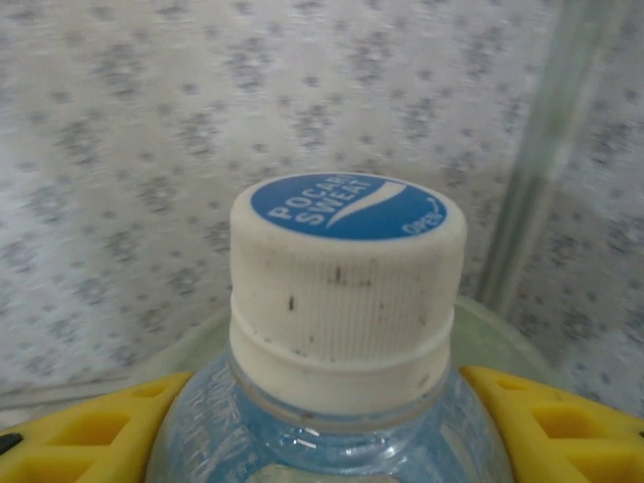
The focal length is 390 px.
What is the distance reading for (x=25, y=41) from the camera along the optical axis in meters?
0.329

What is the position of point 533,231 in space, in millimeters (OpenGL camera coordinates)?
(262, 12, -487)

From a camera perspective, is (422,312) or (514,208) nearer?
(422,312)

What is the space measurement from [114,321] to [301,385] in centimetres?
54.8

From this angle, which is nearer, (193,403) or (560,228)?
(193,403)

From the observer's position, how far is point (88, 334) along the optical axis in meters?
0.537

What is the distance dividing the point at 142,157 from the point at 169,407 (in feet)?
1.248

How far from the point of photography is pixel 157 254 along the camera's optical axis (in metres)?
0.476

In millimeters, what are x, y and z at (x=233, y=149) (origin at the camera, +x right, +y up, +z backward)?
(-94, 97, -413)

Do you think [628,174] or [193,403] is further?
[628,174]

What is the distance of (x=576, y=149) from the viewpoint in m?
0.409

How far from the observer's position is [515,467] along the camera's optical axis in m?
0.068

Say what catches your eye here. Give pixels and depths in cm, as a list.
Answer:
- Pocari Sweat bottle (347, 292): 6.0 cm

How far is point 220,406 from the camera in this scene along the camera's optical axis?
0.244ft

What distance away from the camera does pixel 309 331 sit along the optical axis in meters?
0.063

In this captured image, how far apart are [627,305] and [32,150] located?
23.34 inches

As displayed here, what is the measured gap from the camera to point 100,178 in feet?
1.343

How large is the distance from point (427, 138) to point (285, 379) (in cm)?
41.5
